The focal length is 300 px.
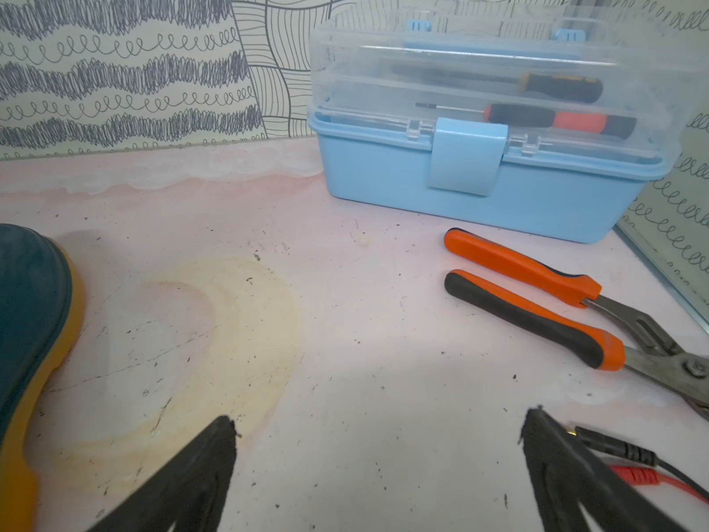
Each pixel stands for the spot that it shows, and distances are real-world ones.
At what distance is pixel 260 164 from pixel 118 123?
0.185 meters

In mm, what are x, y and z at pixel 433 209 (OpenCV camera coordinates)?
(73, -48, 270)

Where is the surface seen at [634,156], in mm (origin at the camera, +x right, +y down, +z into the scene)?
(187, -68, 185)

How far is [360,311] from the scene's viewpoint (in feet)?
0.727

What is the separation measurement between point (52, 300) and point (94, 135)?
0.291m

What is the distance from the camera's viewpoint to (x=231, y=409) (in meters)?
0.182

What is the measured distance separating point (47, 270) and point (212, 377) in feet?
0.416

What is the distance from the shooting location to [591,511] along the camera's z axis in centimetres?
6.3

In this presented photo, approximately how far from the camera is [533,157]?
19.9 cm

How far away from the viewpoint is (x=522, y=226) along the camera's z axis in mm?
251

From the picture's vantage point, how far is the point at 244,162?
1.208 feet

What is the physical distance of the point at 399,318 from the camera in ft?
0.709

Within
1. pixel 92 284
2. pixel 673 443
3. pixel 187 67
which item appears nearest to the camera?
pixel 673 443

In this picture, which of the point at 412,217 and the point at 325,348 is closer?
the point at 325,348

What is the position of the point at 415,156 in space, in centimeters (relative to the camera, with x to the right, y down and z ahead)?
(4.9, -8.1, 23.1)

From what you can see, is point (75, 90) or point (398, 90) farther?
point (75, 90)

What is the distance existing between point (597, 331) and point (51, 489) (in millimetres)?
314

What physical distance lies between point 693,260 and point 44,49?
2.204 feet

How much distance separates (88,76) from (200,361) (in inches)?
13.90

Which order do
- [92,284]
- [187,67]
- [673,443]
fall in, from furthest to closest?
[187,67]
[92,284]
[673,443]

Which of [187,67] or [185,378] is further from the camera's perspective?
[187,67]

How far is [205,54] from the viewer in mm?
343

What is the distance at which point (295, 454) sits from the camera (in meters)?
0.165
